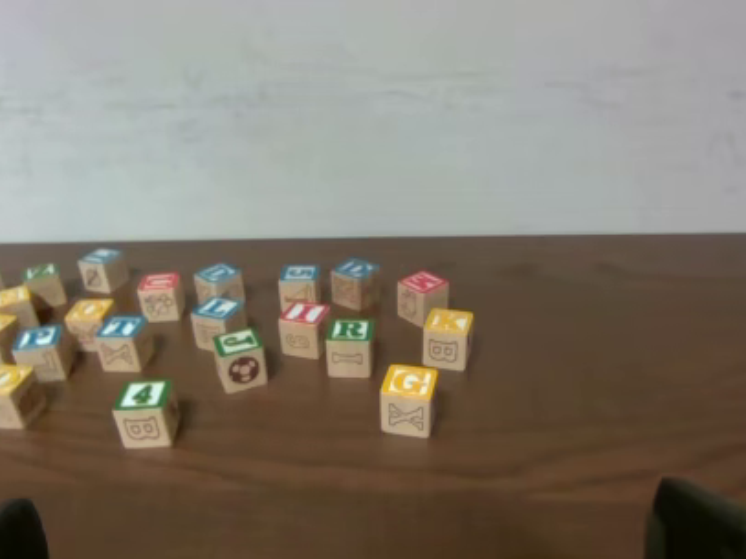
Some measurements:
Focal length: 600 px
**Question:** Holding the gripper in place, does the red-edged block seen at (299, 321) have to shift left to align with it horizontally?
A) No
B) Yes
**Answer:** A

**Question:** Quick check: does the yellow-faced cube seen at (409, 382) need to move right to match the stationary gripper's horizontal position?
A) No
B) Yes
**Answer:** A

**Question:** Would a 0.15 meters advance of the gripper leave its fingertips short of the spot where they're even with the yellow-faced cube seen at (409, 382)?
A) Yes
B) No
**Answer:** A

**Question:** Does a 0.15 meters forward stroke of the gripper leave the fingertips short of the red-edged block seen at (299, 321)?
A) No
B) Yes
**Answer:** B

